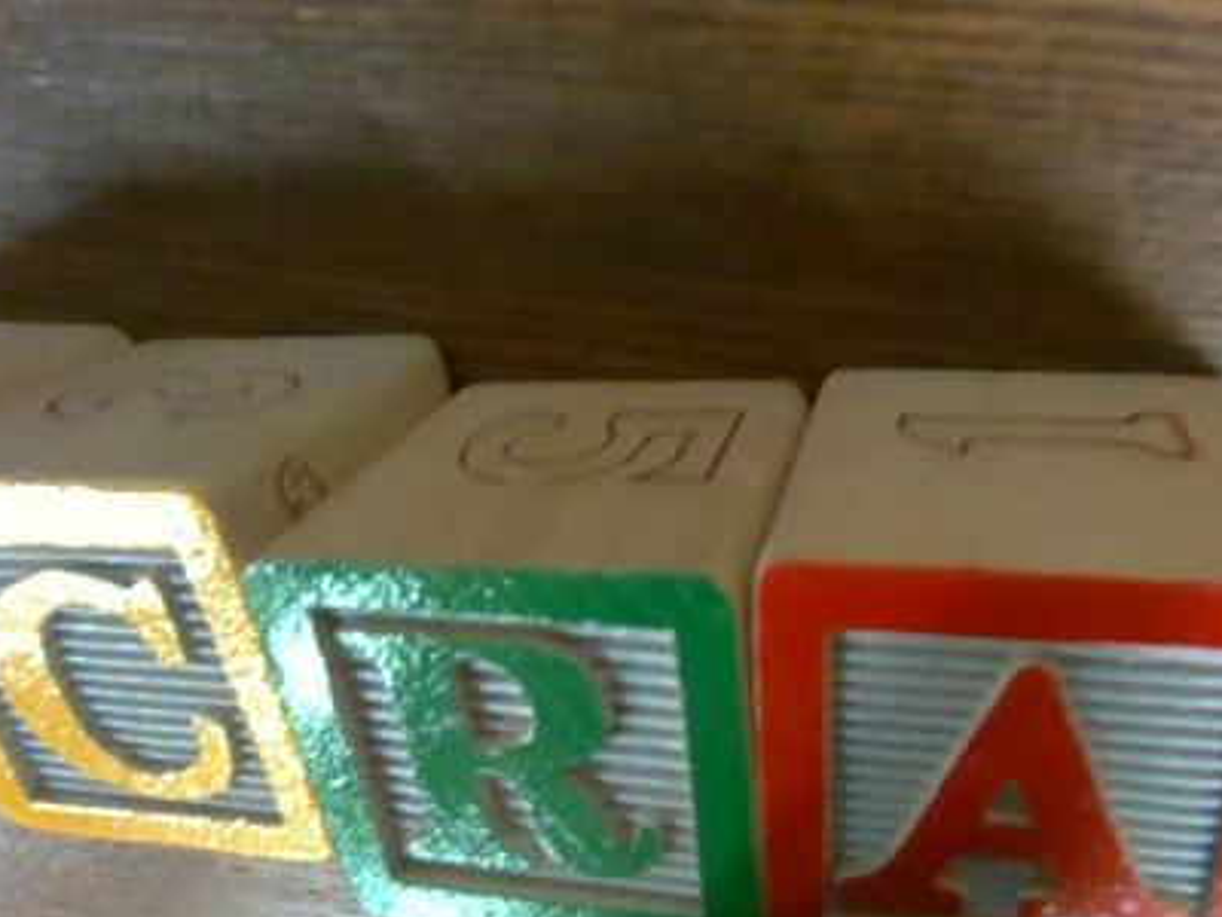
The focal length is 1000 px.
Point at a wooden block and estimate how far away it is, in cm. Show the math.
Position in the image: (499, 618)
Endpoints: (265, 627), (743, 669)
Apparent span = sqrt((743 - 265)^2 + (669 - 627)^2) = 480 px
True span ≈ 2.8 cm
Depth = focal length * true span / apparent span = 1000 * 2.8 / 480 = 5.8 cm
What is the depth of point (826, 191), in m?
0.072
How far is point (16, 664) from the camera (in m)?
0.066
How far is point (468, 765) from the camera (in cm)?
6.0
